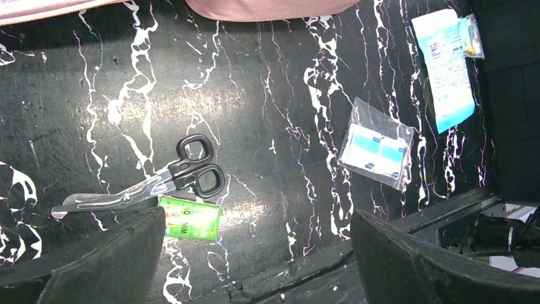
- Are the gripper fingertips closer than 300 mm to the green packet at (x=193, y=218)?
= yes
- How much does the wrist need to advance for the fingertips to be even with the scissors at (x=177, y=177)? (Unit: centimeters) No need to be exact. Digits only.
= 10
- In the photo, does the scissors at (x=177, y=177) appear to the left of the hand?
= yes
